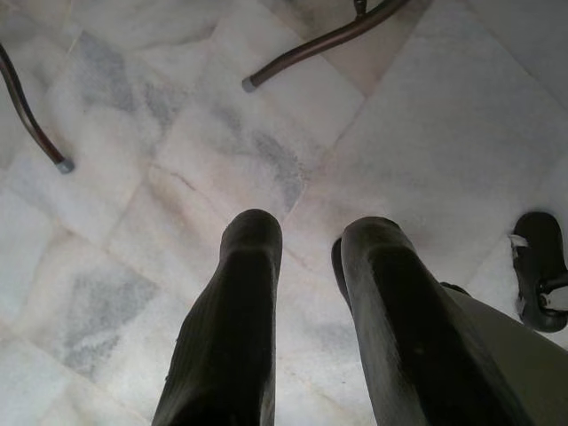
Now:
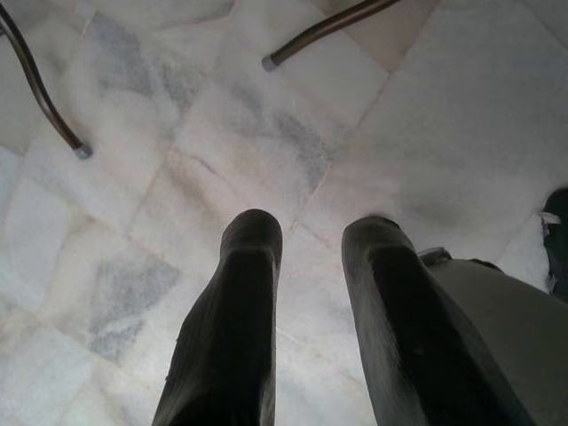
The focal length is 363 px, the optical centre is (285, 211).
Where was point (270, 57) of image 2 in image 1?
[249, 78]
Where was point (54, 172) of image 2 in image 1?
[36, 185]
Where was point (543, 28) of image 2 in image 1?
[511, 59]
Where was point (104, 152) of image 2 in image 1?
[86, 167]
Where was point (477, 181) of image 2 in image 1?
[448, 203]
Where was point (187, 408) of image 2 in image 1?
on the gripper
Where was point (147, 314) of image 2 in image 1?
[123, 329]
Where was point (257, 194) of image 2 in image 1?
[235, 212]
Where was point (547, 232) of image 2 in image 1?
[516, 254]
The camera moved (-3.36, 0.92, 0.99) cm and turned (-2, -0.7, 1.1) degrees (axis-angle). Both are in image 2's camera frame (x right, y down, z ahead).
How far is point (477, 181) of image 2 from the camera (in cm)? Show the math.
Same point in image 1: (448, 203)
Lens distortion: small
With the camera's turn undone = (448, 203) rotated by (2, 0.7, -1.1) degrees = (453, 187)
Parallax in x = 453 - 477 = -24 px
Pixels from centre = 453 - 285 = 168 px
Depth = (focal length * move right - pixels from centre * move ahead) / parallax = (363 * (-3.36) - 168 * 0.99) / (-24) = (-1219.68 - 166.32) / (-24) = -1386 / (-24) = 57.8 cm
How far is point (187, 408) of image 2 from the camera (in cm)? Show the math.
Same point in image 1: it moves with the camera, so can't triangulate
Depth ~ 8.5 cm
